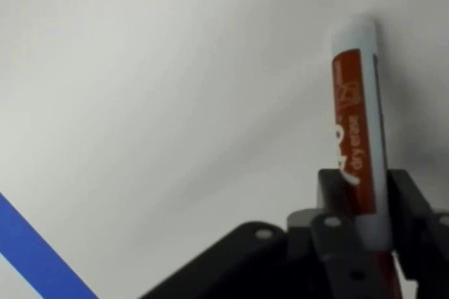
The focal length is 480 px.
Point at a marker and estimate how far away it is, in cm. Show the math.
Location: (358, 119)
Endpoints: (338, 163), (386, 159)
Span in pixels = sqrt((386 - 338)**2 + (163 - 159)**2) = 48 px
Real span ~ 1.6 cm
Distance from the camera = focal length * real span / span in pixels = 480 * 1.6 / 48 = 16.0 cm
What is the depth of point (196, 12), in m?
0.205
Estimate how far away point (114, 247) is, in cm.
23.5
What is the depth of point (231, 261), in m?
0.108
